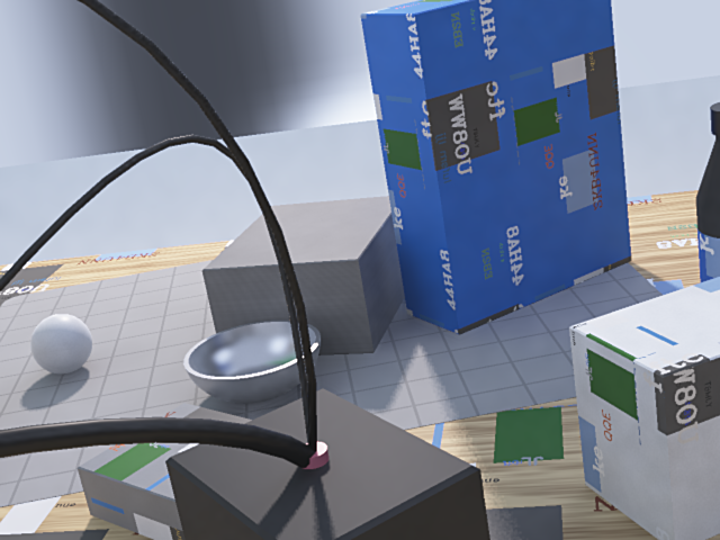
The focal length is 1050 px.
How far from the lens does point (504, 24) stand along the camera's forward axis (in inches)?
26.72

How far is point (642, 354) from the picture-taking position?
1.469 ft

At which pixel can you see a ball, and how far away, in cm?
(61, 343), 73.5 cm

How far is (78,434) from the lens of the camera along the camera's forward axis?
0.361m

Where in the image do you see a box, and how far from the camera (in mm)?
[498, 151], 697 mm

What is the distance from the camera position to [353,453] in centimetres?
42.7

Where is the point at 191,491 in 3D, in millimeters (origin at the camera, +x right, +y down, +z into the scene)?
(-69, 91, 435)

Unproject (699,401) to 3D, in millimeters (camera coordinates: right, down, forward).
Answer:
(141, 54, 438)

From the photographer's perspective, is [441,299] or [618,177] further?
[618,177]

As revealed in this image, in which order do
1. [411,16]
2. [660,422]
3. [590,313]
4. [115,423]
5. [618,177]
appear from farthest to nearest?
1. [618,177]
2. [590,313]
3. [411,16]
4. [660,422]
5. [115,423]

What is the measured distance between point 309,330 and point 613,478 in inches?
10.09

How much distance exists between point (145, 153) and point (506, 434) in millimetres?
285

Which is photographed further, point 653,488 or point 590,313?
point 590,313

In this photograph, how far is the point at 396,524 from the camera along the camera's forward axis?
0.385 m

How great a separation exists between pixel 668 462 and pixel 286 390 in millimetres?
275

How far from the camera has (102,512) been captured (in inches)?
21.81

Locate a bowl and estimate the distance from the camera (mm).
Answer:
(249, 358), 707 mm

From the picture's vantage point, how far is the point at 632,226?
862mm

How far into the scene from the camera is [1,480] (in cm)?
61.9

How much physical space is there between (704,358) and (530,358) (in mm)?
227
